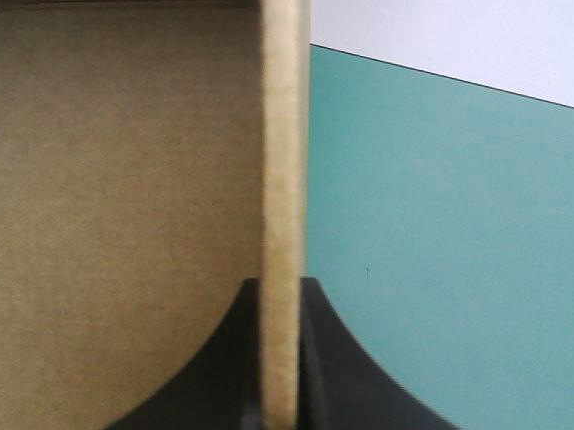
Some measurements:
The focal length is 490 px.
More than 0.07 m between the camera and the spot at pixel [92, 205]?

Yep

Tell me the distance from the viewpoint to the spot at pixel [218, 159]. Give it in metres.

0.163 m, roughly.

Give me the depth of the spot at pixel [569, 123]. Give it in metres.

The depth is 0.456 m.

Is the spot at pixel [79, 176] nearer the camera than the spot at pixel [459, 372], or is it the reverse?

It looks like the spot at pixel [79, 176] is nearer.

